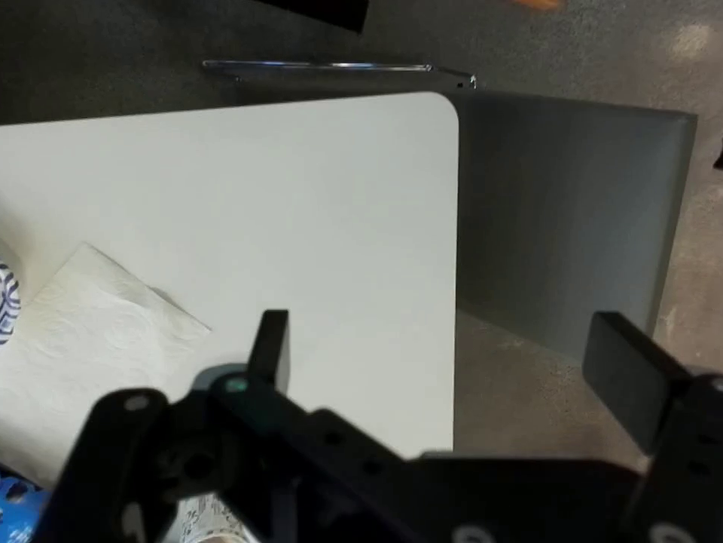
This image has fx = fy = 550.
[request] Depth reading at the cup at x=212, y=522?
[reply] I'd say 652 millimeters.
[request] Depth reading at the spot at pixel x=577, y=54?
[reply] I'd say 1600 millimeters.
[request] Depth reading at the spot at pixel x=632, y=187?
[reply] I'd say 855 millimeters.
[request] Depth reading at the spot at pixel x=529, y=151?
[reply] I'd say 975 millimeters.
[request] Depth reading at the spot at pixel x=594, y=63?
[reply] I'd say 1623 millimeters.
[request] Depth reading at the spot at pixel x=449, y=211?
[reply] I'd say 736 millimeters.
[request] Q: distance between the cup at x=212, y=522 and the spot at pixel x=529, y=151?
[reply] The distance is about 763 millimeters.
